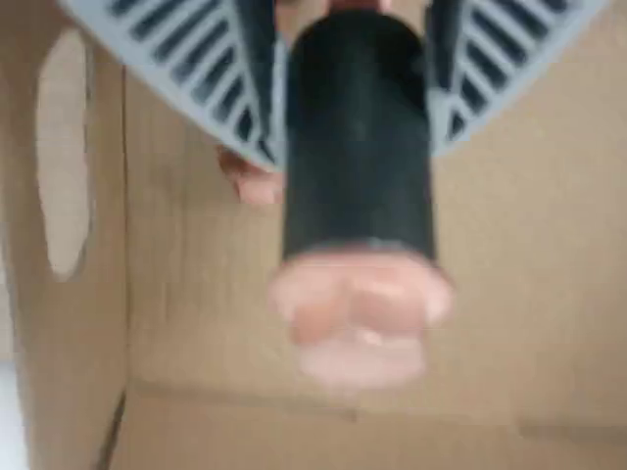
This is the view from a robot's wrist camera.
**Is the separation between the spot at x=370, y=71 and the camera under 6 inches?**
Yep.

